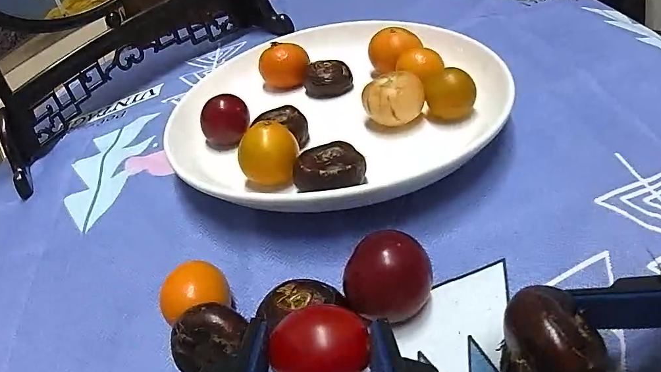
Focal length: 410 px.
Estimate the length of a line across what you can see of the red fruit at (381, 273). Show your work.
Actual size: about 3.8 cm
Endpoints: (345, 266), (431, 284)
Size in pixels = sqrt((431 - 345)^2 + (284 - 266)^2) = 88 px
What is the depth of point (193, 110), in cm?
31.0
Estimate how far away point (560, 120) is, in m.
0.250
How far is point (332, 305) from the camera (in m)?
0.125
